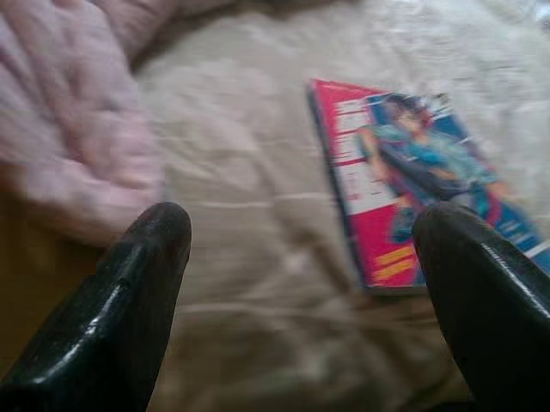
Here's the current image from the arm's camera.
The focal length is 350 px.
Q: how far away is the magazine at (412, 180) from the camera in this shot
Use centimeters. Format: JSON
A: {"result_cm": 27.1}
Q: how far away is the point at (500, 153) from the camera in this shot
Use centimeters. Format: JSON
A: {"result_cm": 35.0}
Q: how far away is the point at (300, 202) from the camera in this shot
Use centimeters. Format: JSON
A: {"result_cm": 23.4}
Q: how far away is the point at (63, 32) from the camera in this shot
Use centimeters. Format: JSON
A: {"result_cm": 20.3}
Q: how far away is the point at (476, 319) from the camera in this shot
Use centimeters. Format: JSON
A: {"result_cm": 7.1}
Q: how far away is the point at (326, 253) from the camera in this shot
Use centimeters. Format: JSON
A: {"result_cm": 21.9}
